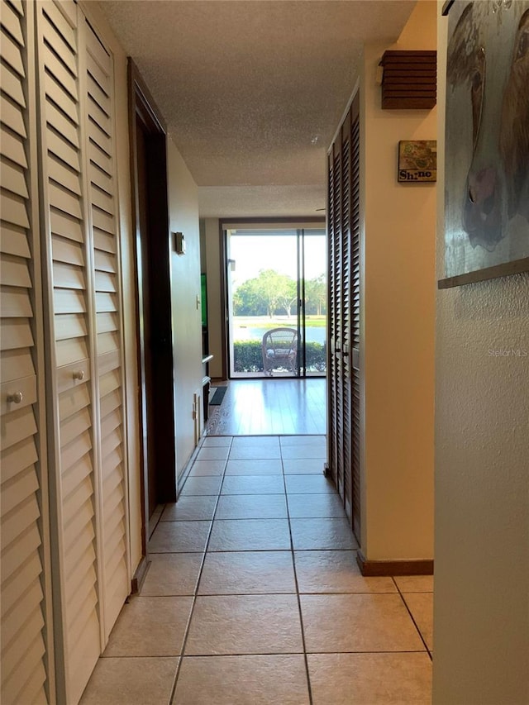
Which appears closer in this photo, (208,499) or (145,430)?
(145,430)

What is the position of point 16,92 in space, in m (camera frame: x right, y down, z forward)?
(-0.53, -0.56, 1.06)

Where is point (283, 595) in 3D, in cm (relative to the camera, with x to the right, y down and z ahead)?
(8, 98, 198)

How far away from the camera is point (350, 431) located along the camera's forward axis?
8.27 feet

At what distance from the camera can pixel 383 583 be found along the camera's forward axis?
2072 millimetres

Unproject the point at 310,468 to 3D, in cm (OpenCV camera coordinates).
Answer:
(33, 84, 355)

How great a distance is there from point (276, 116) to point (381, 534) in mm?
2194

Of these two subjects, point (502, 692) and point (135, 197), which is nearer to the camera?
point (502, 692)

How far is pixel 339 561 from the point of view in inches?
88.4

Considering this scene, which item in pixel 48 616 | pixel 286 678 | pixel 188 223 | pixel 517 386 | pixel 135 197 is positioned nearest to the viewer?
pixel 517 386

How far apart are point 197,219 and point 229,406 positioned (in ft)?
7.96

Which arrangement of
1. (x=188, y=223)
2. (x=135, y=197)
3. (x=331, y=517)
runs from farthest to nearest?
(x=188, y=223) > (x=331, y=517) > (x=135, y=197)

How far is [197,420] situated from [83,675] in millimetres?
2690

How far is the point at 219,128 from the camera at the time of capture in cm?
285

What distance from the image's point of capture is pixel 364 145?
80.4 inches

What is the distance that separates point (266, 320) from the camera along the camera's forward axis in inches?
317

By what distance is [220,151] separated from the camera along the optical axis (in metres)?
3.30

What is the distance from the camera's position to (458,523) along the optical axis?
105 centimetres

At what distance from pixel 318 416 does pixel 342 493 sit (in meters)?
2.38

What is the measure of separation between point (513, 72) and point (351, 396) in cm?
186

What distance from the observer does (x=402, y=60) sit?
194 centimetres

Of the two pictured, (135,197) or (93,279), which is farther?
(135,197)

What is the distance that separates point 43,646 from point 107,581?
496 mm
